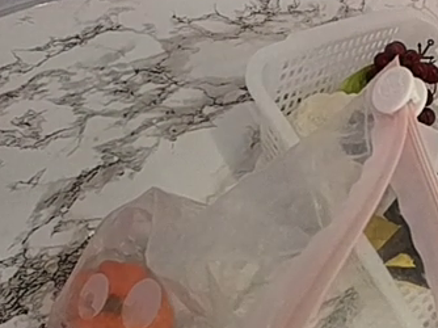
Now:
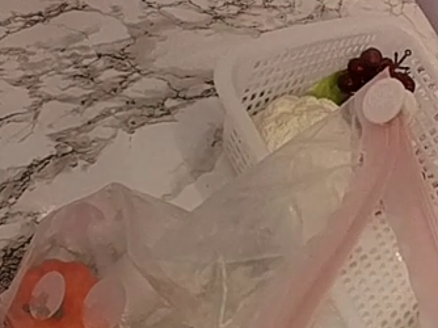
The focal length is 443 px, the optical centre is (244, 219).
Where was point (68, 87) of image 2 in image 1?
[110, 102]
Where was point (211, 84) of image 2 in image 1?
[245, 89]
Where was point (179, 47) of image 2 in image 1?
[211, 58]
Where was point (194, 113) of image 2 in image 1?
[232, 118]
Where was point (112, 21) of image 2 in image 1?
[146, 38]
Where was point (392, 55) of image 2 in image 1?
[416, 46]
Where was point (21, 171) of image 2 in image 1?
[71, 182]
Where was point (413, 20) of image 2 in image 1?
[436, 12]
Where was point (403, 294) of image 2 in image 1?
out of view
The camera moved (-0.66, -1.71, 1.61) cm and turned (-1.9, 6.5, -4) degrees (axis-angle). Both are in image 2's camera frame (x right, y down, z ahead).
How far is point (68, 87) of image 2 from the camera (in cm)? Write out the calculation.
Same point in image 1: (110, 102)
Lens distortion: too large to triangulate
Depth by eye ≈ 36.9 cm
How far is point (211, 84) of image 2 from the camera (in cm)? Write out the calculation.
Same point in image 1: (245, 89)
Lens distortion: too large to triangulate
Depth by eye ≈ 42.8 cm
